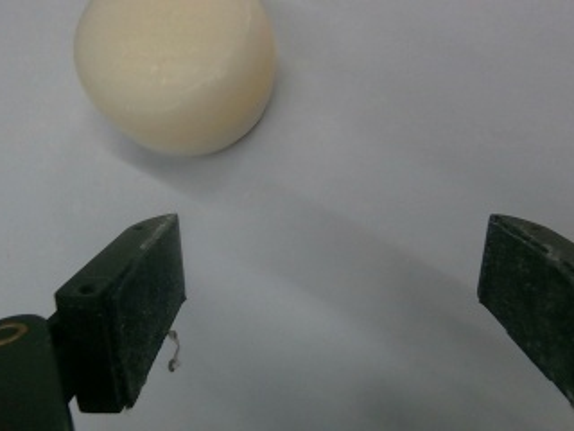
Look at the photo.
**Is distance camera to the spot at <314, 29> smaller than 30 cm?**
yes

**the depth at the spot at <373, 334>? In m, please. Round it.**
Around 0.12 m.

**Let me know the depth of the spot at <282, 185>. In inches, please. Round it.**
5 in from the camera.

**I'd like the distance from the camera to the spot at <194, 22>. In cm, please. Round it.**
The depth is 12 cm.

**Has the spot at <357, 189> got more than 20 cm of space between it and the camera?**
no

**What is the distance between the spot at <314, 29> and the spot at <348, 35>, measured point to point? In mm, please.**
Roughly 14 mm.

